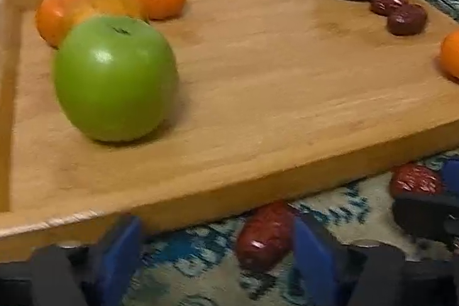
Hey, how wide's the green apple, in m? No need to be exact. Answer in JSON.
=> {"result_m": 0.06}
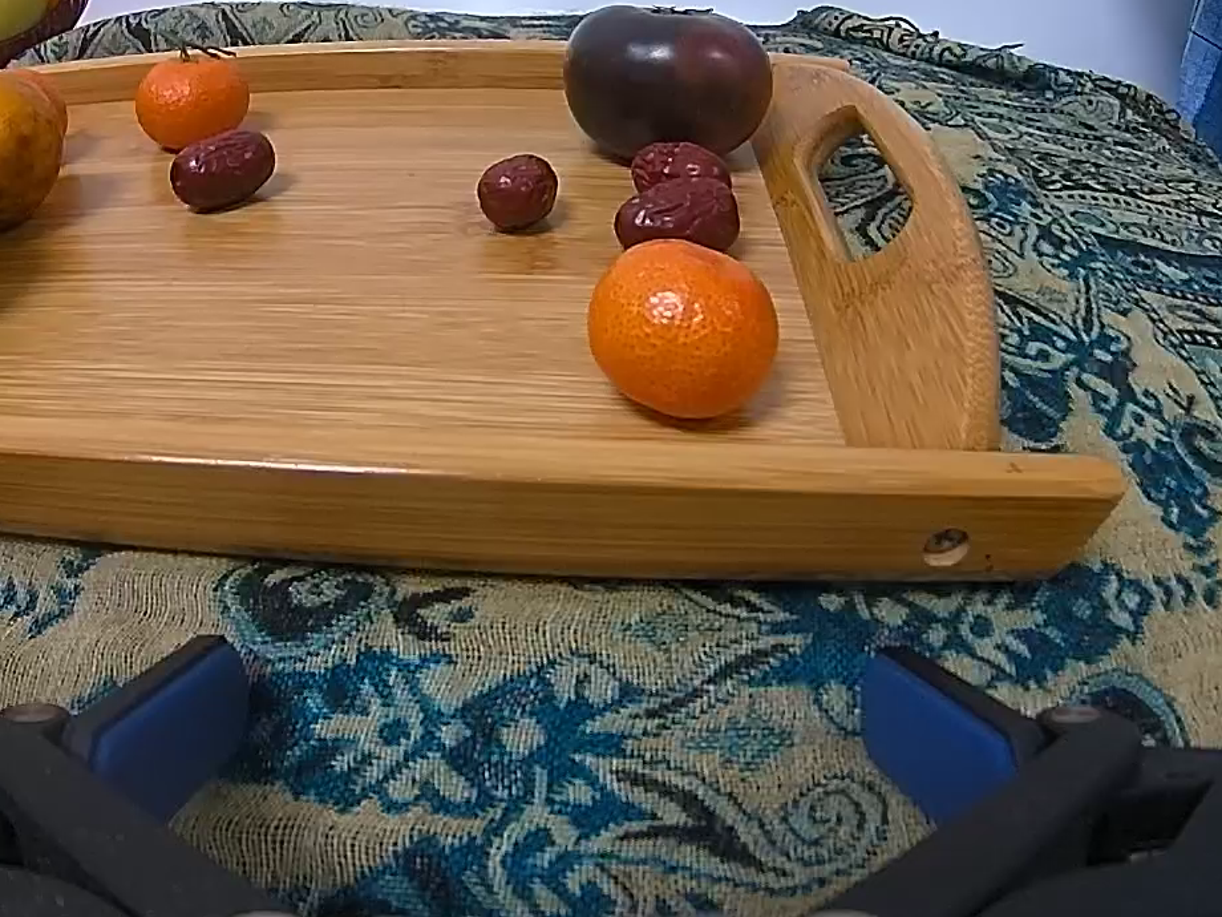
Hey, how wide's the orange fruit at x=683, y=322, in m? No need to be exact. Answer in JSON.
=> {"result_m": 0.04}
